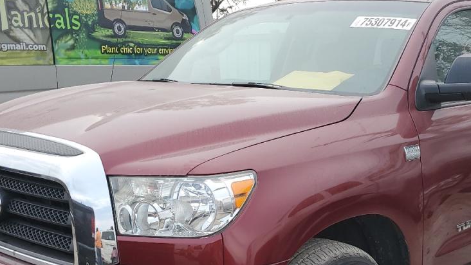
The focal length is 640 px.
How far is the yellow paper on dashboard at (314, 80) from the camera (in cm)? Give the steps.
Edges: (275, 81), (346, 80)
Actual span ≈ 32.1 cm
Apparent span = √((346 − 275)² + (81 − 80)²) = 71 px
Depth = focal length × actual span / apparent span = 640 × 32.1 / 71 = 289.4 cm
